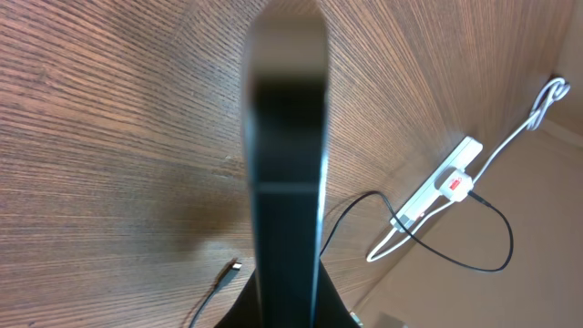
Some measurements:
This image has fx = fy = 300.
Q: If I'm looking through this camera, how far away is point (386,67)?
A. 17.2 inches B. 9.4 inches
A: B
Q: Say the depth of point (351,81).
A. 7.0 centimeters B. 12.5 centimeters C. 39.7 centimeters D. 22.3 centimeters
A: D
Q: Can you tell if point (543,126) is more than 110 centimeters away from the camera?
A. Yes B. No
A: B
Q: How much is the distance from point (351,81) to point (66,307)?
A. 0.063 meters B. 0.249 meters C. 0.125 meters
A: B
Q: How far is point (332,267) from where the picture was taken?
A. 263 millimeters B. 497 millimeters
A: B
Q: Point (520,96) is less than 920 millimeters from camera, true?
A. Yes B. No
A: A
